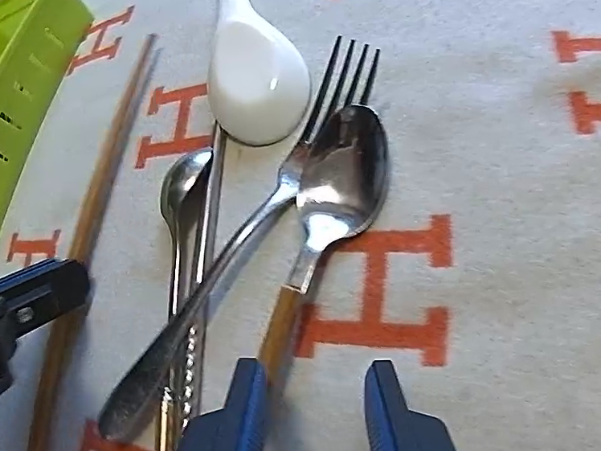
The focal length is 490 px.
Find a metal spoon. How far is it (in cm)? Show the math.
Location: (346, 174)
Endpoints: (272, 388), (371, 110)
Size in the image = √((371 − 272)² + (388 − 110)²) = 295 px
Real size ≈ 9.2 cm
Distance from the camera = focal length × real size / size in the image = 490 × 9.2 / 295 = 15.3 cm
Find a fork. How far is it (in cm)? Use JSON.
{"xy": [132, 399], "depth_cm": 15.7}
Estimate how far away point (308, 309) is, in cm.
15.1
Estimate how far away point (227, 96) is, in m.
0.177
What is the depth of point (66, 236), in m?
0.211
